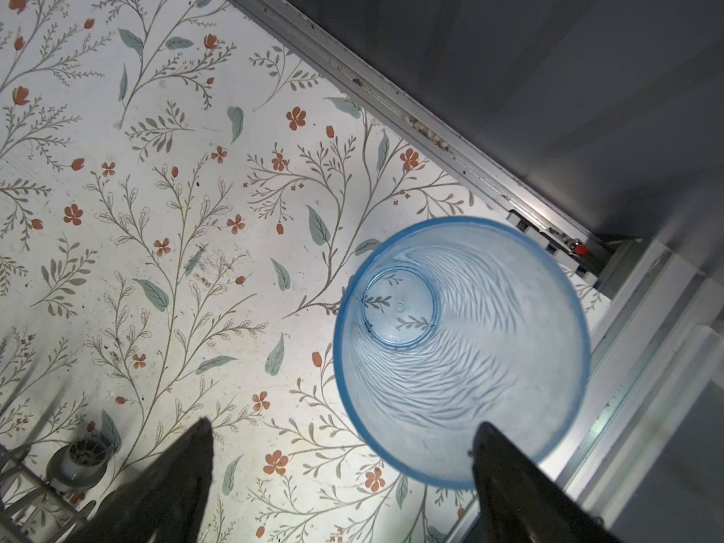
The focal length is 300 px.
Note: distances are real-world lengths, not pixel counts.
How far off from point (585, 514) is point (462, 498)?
0.21m

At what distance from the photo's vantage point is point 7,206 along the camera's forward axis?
232 mm

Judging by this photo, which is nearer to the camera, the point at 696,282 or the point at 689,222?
the point at 689,222

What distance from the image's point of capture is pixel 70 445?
0.689ft

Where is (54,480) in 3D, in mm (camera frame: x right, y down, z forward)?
(-210, 134, 197)

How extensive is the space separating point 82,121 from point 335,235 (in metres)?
0.23

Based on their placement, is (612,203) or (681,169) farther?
(612,203)

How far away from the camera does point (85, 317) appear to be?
0.766 ft

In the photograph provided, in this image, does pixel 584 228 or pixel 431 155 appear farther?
pixel 584 228

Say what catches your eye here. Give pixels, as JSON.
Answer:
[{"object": "blue-grey cup", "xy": [460, 352]}]

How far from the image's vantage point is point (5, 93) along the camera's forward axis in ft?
0.76

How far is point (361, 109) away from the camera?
0.24 meters

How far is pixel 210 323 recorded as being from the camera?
23.7cm

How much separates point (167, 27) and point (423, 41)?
0.21 metres

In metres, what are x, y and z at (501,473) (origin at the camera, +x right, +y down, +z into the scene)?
(0.037, 0.050, 0.085)

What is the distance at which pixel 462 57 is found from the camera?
0.21 meters

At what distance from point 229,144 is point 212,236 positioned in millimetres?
71

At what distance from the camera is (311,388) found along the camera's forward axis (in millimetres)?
239
